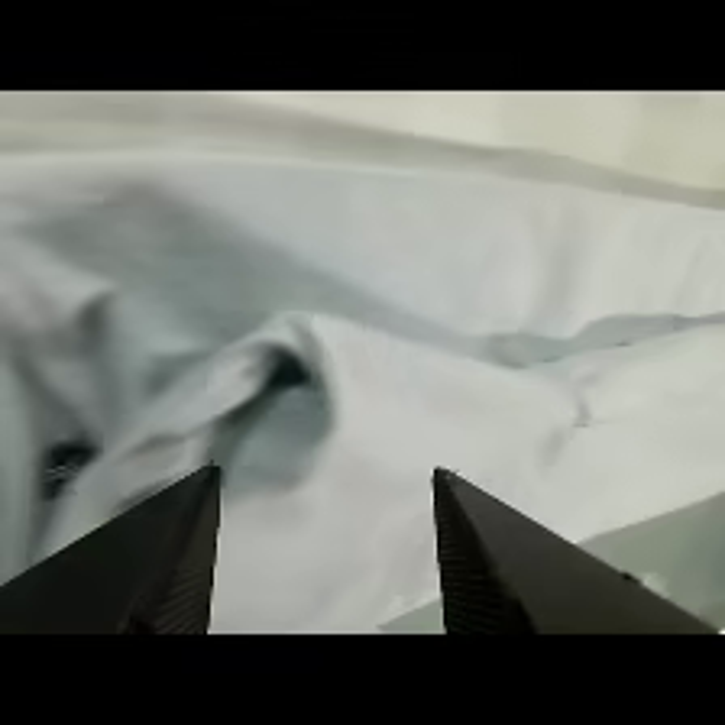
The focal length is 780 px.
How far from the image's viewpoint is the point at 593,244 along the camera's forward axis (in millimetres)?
316

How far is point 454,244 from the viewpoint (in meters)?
0.267

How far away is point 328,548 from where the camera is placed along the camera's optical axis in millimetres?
298

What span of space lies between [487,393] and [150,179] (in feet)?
0.564

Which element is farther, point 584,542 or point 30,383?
point 584,542

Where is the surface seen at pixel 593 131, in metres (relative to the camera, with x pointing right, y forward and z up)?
(0.094, 0.287, 0.090)

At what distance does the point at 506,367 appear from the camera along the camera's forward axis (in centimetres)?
31.7

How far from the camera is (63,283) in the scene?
19.3 cm

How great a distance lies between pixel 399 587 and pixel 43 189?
0.751ft

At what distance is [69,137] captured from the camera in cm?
17.9

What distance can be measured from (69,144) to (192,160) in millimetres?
31

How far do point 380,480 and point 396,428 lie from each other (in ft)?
0.073

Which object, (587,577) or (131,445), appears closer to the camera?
(587,577)

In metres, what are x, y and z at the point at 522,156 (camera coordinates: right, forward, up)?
(0.064, 0.270, 0.076)

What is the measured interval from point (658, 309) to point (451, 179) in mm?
165

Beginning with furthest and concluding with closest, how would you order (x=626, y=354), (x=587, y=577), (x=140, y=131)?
(x=626, y=354) > (x=140, y=131) > (x=587, y=577)

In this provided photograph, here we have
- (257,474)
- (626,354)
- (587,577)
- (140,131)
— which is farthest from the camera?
(626,354)

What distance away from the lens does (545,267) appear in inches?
11.94

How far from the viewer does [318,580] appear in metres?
0.303

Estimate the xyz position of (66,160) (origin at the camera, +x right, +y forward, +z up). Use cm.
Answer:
(-6.3, 18.0, 5.0)

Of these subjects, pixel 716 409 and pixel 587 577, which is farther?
pixel 716 409

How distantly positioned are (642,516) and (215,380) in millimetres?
325

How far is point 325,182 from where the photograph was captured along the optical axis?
0.739ft
